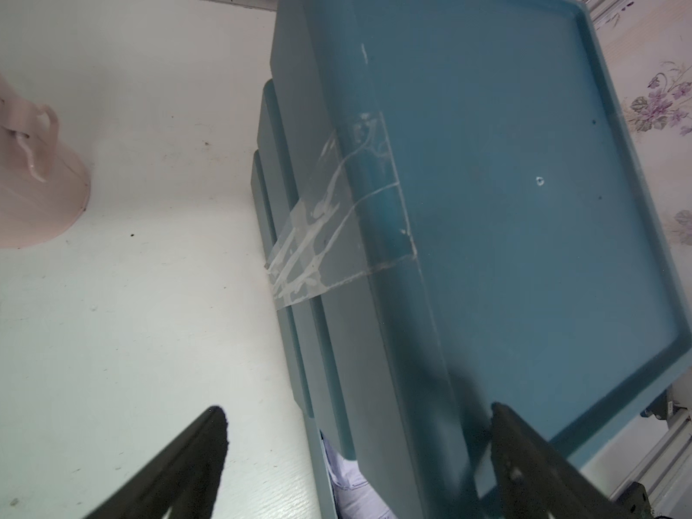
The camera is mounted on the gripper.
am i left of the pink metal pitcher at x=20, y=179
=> No.
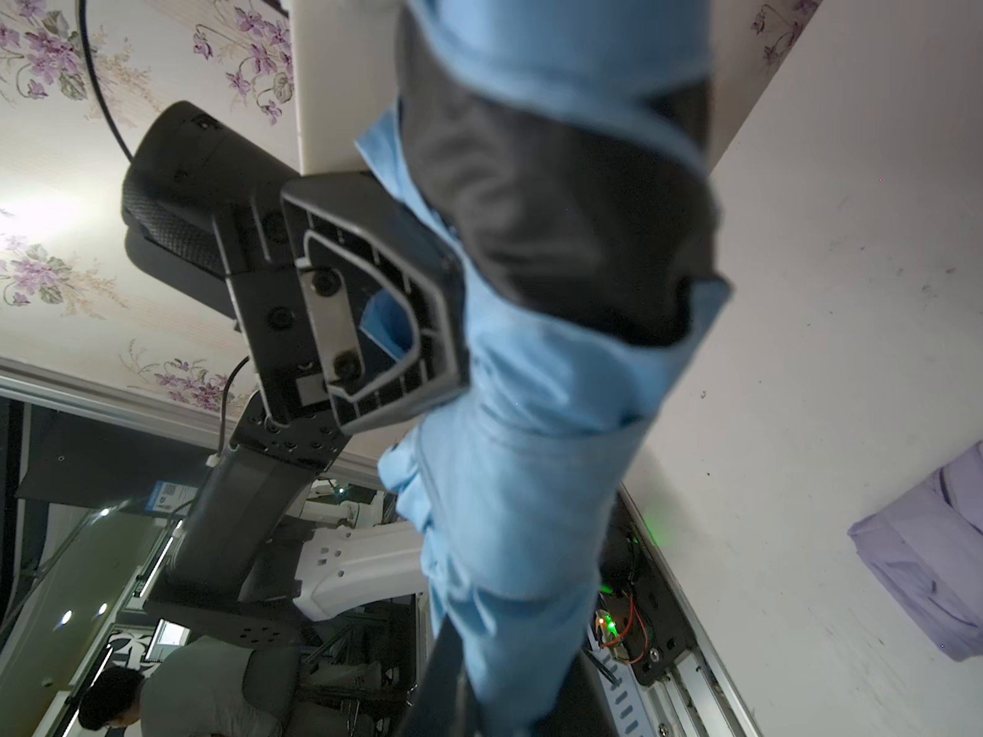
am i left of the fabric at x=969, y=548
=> Yes.
